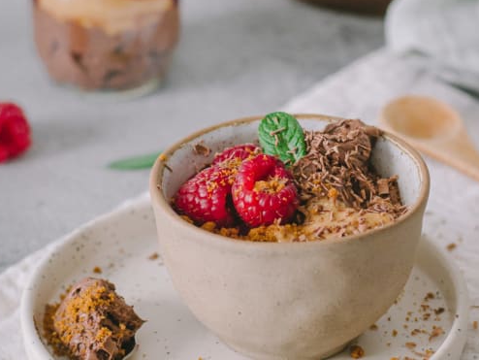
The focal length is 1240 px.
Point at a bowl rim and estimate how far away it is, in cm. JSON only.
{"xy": [261, 245], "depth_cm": 35.7}
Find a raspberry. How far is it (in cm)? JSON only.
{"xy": [264, 191], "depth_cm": 37.8}
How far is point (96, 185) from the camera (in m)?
0.53
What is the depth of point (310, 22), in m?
0.71
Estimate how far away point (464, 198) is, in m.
0.50
